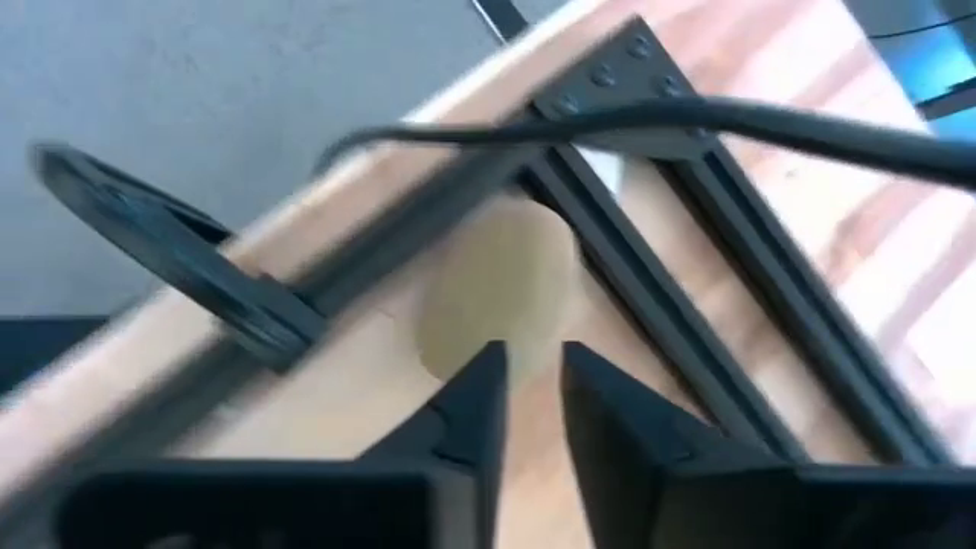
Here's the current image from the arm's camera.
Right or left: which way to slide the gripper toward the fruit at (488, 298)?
left
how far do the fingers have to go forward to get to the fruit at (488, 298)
6.9 cm
